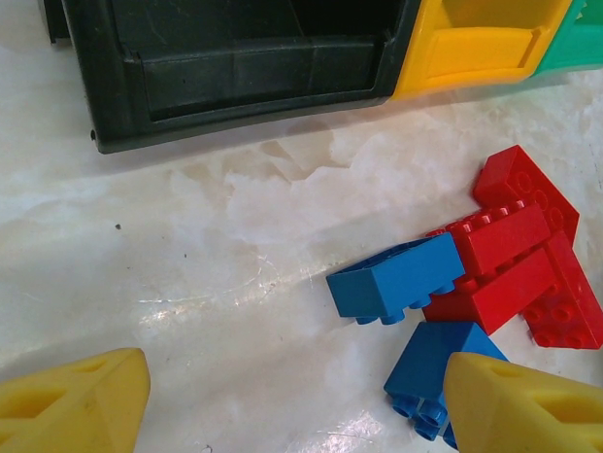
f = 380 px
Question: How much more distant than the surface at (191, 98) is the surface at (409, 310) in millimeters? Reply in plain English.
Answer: 69 mm, approximately.

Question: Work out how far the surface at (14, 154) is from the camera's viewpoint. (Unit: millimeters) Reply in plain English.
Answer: Its depth is about 122 mm.

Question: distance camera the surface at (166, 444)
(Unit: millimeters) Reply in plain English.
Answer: Roughly 124 mm.

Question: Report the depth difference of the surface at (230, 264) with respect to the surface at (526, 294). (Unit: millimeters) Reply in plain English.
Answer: Close to -33 mm.

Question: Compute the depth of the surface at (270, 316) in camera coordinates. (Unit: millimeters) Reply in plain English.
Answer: Estimated at 152 mm.

